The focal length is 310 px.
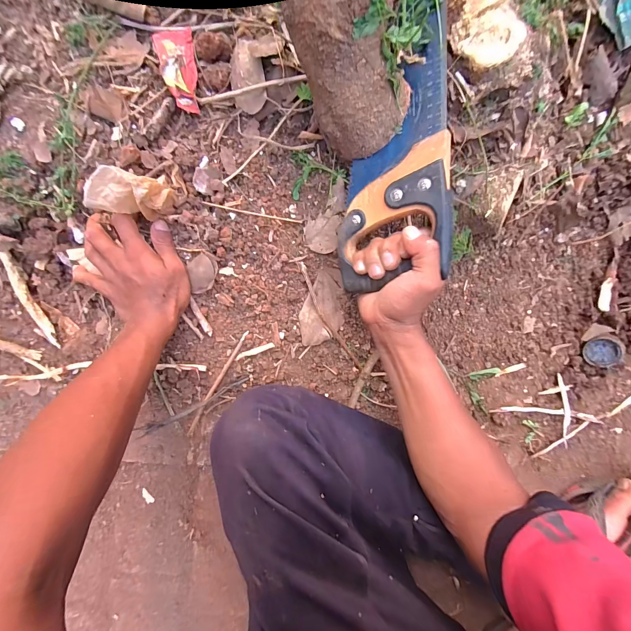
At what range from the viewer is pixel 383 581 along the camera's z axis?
0.305m

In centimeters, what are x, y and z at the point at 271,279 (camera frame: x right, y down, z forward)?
(-5.4, -4.4, 37.7)

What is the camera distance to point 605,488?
381 mm

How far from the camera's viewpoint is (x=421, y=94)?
11.22 inches

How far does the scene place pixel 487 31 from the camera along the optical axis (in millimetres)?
301

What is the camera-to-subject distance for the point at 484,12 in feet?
0.995

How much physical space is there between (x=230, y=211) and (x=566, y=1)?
1.382 feet

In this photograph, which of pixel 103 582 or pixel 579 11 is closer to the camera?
pixel 579 11

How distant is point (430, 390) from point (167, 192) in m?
0.343

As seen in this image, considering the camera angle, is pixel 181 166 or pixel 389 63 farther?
pixel 181 166

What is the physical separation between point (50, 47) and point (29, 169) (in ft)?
0.465

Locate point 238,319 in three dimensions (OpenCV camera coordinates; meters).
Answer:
(-0.096, 0.005, 0.383)

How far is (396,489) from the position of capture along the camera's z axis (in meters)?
0.329

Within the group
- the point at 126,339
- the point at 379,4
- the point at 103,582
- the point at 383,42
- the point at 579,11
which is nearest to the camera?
the point at 379,4

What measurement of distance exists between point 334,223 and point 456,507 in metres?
0.320

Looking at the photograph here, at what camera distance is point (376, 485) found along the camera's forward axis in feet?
1.056

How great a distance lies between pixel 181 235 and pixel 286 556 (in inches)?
13.94

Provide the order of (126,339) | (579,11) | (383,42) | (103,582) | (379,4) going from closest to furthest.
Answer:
(379,4), (383,42), (126,339), (579,11), (103,582)

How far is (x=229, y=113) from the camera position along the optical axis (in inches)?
13.95

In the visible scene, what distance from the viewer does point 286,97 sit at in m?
0.336

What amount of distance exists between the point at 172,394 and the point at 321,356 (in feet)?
0.646

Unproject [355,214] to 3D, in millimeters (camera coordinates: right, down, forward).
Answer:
(41, -104, 318)

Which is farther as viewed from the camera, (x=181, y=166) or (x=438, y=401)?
(x=181, y=166)
